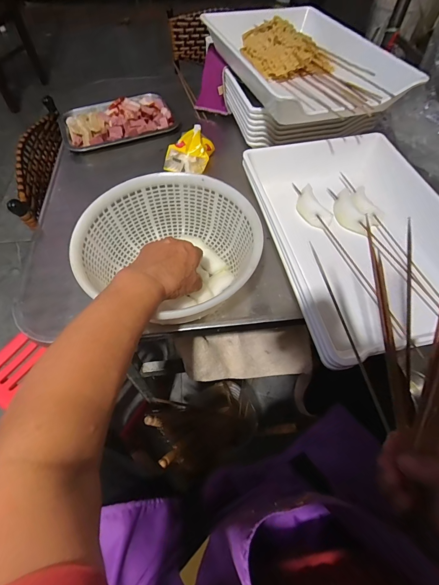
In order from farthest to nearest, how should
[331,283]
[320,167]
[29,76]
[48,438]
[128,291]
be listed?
[29,76] → [320,167] → [331,283] → [128,291] → [48,438]

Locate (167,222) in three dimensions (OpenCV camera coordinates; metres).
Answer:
(-0.087, -0.117, 0.508)

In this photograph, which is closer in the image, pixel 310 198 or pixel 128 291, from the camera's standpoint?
pixel 128 291

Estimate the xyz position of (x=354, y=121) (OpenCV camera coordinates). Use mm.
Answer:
(255, -324, 572)

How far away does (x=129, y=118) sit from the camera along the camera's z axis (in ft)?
2.118

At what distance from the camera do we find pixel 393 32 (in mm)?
823

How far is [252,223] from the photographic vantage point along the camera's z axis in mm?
417

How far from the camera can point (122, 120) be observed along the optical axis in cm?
65.6

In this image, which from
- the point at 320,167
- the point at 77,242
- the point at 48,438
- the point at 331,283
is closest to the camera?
the point at 48,438

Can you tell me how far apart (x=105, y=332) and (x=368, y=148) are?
0.543m

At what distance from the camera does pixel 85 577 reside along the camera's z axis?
0.148 m

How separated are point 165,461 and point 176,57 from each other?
4.169 ft

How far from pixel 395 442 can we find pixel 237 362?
0.344m

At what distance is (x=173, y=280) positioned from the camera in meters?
0.339

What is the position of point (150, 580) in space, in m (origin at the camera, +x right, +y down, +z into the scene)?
(-0.078, 0.327, 0.351)

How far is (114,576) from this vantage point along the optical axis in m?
0.349

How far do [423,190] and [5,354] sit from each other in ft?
2.825

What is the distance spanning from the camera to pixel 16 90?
1.883 metres

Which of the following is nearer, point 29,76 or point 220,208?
point 220,208

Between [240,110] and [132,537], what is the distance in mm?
695

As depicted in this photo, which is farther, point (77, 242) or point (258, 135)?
point (258, 135)

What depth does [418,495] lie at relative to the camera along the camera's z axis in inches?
10.68

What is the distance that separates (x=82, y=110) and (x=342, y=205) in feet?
2.085
